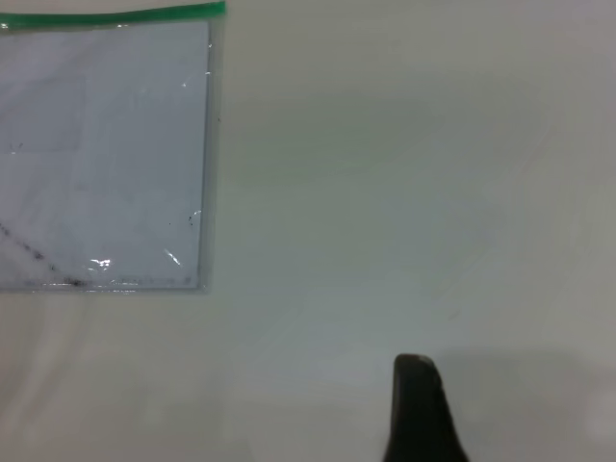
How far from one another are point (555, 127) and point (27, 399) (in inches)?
17.16

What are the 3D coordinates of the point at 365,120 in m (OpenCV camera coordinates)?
(0.048, -0.089, 0.449)

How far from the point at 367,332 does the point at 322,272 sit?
5.3 cm

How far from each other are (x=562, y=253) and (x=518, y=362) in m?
0.08

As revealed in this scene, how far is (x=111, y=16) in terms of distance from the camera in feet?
1.65

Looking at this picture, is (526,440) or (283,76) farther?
(283,76)

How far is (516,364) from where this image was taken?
39.5 centimetres

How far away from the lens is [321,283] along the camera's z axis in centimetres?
42.6

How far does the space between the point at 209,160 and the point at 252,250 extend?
0.270 ft

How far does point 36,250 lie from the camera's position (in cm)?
46.3

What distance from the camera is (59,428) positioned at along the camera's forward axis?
42.9 centimetres

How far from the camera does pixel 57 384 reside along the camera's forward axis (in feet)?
1.43

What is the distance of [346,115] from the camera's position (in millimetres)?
453

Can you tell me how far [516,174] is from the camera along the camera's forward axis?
42.4cm

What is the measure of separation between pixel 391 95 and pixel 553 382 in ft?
0.77

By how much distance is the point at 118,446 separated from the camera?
0.42 meters

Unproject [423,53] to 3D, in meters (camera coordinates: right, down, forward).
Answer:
(0.094, -0.141, 0.455)

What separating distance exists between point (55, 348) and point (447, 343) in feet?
0.94

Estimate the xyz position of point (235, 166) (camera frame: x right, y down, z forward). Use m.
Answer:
(-0.053, -0.054, 0.456)
